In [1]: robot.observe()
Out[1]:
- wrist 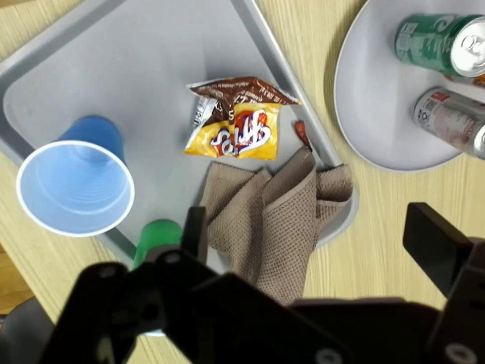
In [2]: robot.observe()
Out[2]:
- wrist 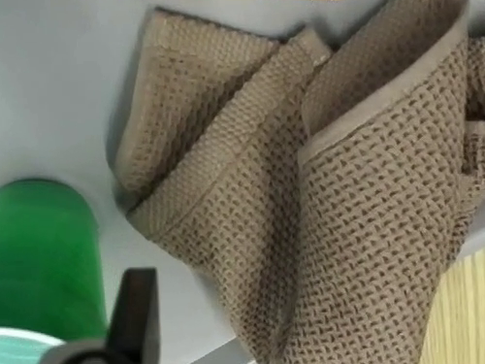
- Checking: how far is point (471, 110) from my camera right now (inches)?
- ~13.4 inches
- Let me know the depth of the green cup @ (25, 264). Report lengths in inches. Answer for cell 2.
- ~10.5 inches
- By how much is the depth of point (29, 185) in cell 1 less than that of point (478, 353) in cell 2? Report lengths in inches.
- 5.2 inches
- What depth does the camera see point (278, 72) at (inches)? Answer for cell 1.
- ~16.3 inches
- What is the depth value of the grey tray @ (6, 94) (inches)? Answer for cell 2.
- ~12.2 inches
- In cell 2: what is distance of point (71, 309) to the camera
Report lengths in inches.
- ~10.0 inches
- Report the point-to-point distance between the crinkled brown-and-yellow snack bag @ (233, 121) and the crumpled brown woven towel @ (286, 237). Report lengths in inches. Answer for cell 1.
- ~5.9 inches
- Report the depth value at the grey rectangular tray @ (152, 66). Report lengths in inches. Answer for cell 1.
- ~15.3 inches
